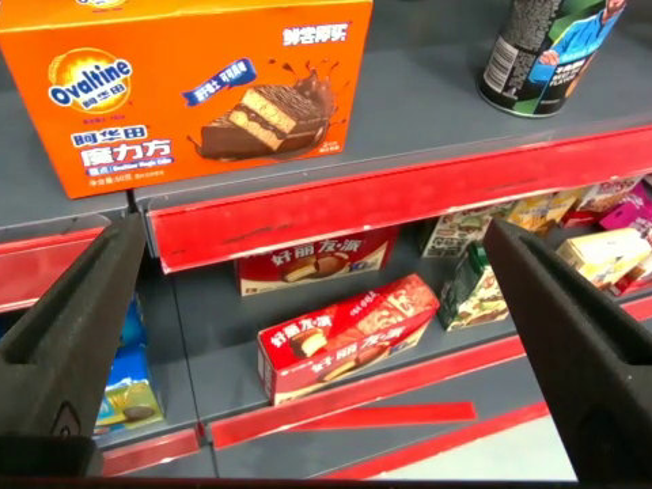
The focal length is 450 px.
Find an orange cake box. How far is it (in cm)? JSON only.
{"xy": [181, 88], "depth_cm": 23.8}
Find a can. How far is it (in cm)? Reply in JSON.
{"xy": [554, 33], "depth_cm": 29.7}
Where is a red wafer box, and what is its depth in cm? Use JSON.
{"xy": [332, 341], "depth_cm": 56.1}
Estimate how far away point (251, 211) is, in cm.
28.9
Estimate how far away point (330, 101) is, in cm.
27.0
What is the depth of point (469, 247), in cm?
64.5
